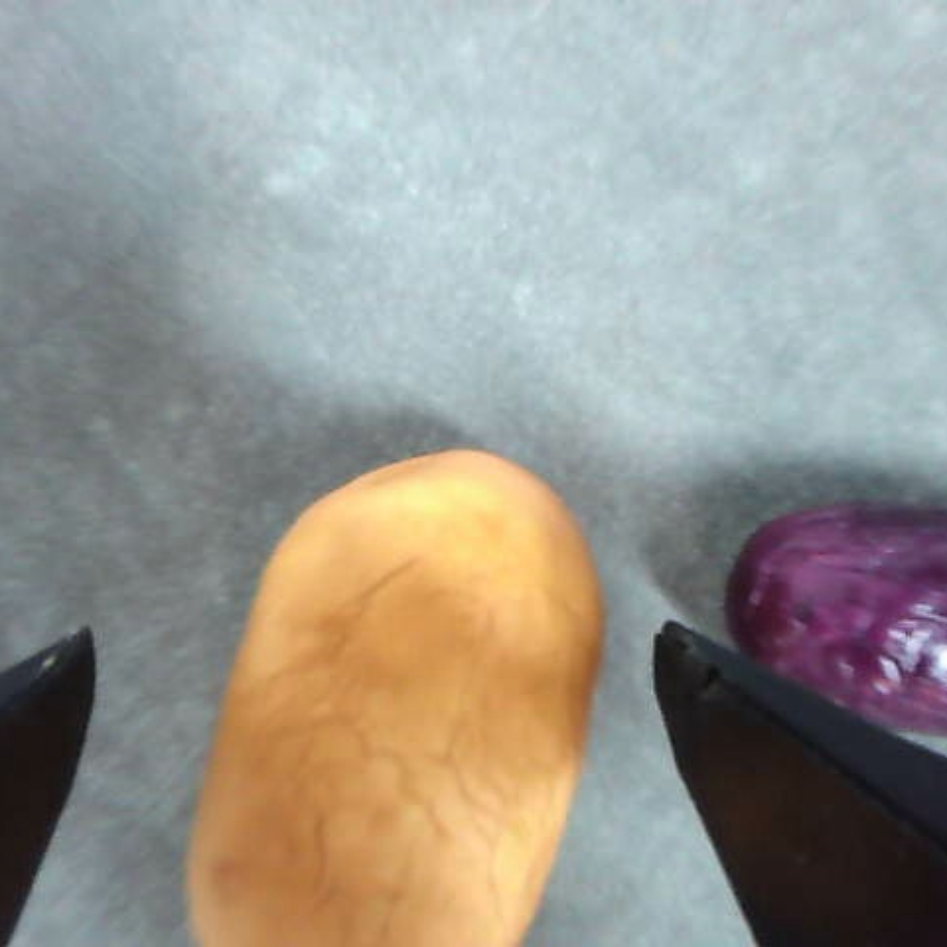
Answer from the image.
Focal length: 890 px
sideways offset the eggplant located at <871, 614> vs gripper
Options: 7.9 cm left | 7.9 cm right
7.9 cm right
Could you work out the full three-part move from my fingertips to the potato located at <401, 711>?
0.4 cm right / 0.3 cm down / 1.0 cm back
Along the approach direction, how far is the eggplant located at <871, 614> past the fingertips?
1.2 cm
